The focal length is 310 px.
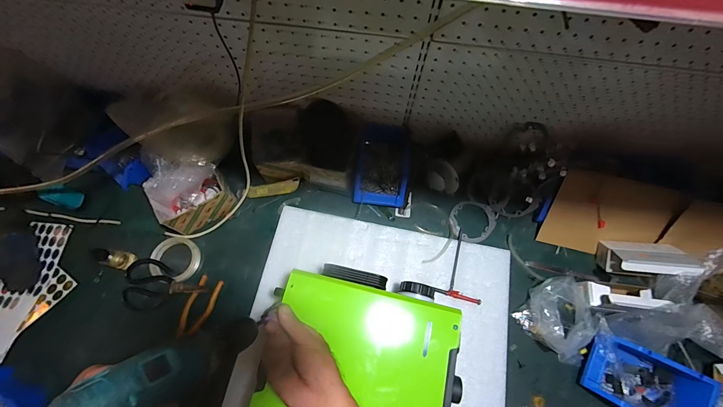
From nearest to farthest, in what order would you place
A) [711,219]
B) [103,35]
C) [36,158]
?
[103,35]
[36,158]
[711,219]

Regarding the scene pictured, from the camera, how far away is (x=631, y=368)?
61.9cm

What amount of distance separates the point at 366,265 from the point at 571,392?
1.563 ft

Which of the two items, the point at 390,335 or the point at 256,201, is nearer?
the point at 390,335

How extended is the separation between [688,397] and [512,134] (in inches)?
23.26

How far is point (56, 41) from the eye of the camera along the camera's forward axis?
0.633 meters

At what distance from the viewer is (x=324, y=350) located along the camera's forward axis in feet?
1.328

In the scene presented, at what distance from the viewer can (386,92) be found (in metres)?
0.644

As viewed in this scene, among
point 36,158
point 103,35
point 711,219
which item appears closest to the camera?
point 103,35

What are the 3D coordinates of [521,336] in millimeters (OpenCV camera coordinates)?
(333, 276, 650)

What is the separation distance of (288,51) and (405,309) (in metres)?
0.503

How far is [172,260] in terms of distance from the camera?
0.744 meters

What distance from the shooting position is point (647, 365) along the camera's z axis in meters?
0.616

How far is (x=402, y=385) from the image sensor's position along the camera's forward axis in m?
0.490

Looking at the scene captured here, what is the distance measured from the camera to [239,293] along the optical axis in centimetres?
65.9

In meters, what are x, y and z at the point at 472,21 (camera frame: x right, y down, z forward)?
(0.168, -0.276, 0.475)

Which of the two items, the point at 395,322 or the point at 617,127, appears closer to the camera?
the point at 395,322

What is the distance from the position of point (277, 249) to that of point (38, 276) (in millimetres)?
500

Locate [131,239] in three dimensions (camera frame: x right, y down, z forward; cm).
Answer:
(-50.7, 8.0, 69.0)

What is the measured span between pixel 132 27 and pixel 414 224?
670 mm

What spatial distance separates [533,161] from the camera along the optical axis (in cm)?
71.4

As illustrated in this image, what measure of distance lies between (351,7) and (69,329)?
80.0 cm
